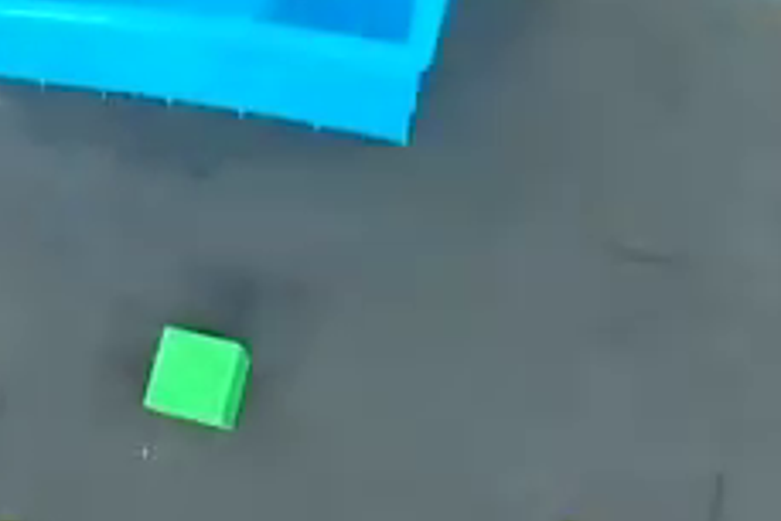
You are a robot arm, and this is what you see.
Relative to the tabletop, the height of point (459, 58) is 0.0 centimetres.
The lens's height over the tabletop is 27.5 centimetres.
